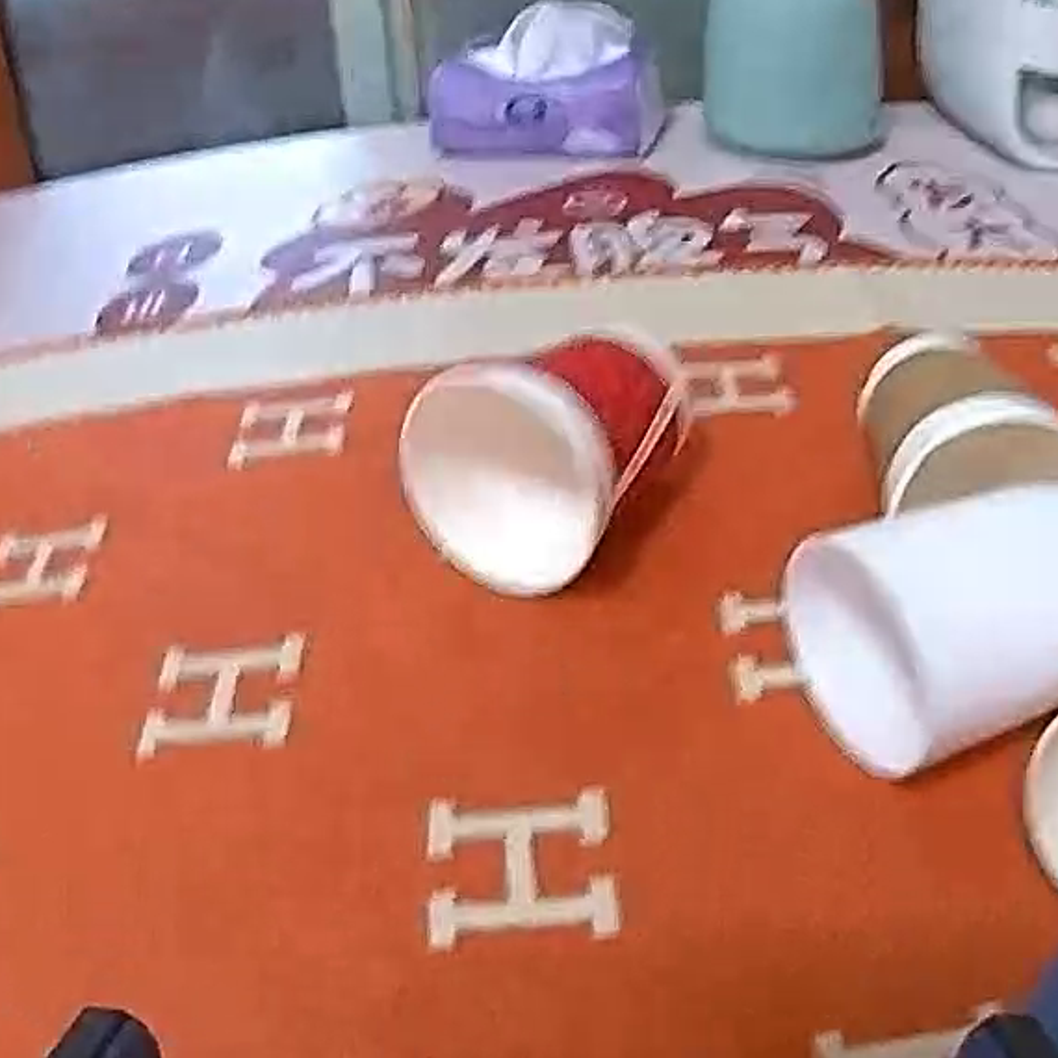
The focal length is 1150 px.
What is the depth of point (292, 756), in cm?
31.5
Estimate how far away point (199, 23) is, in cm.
69.6
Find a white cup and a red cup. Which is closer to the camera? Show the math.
White cup: at (947, 626), depth ≈ 26.4 cm
Red cup: at (515, 457), depth ≈ 34.0 cm
Depths: 26.4 < 34.0
Closer to the camera: white cup
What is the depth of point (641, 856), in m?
0.285
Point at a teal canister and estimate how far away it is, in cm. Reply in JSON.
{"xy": [793, 6], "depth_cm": 56.6}
